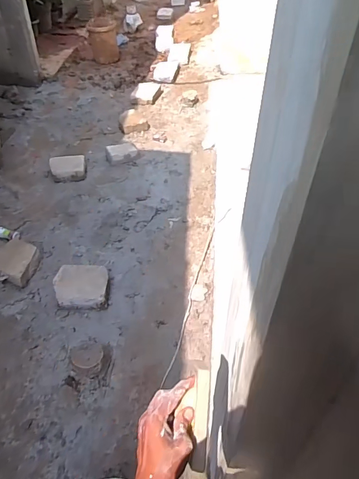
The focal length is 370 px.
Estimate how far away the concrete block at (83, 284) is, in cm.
164.9
